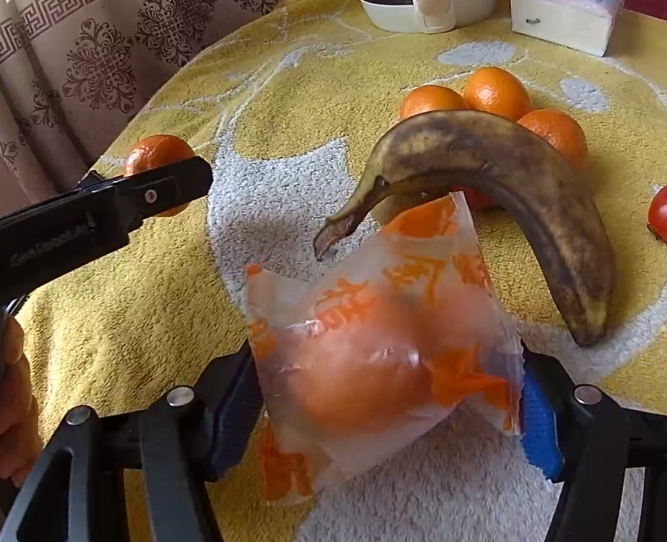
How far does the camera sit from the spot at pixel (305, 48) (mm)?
Approximately 304 millimeters.
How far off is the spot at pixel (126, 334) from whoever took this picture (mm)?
Maybe 182 millimeters.
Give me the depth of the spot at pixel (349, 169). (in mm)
213 millimeters.
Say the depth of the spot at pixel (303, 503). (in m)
Depth: 0.120 meters.
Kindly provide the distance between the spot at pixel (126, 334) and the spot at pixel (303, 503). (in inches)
It's about 5.0 inches.
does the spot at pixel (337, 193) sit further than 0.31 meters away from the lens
No.
